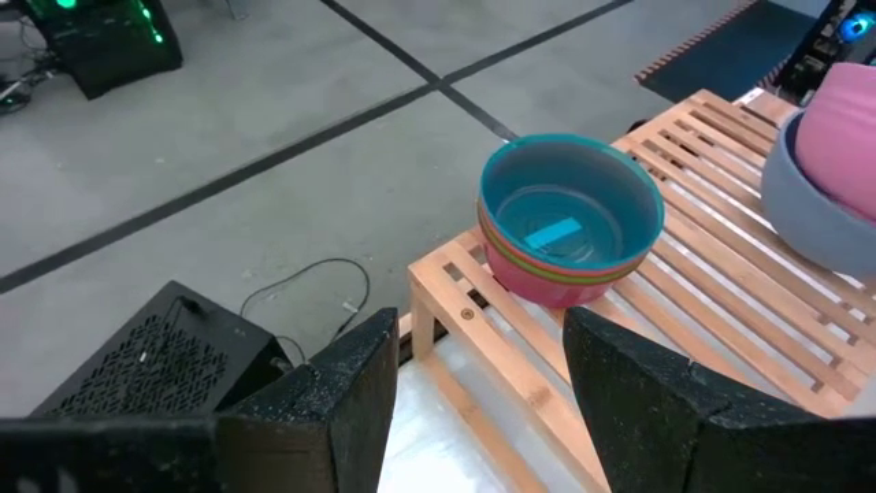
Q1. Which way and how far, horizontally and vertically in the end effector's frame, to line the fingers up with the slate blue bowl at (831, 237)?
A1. Right: 26.2 cm; down: 4.1 cm.

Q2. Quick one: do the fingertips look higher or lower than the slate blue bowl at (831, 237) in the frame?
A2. Lower.

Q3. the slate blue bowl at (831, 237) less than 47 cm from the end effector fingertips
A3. Yep.

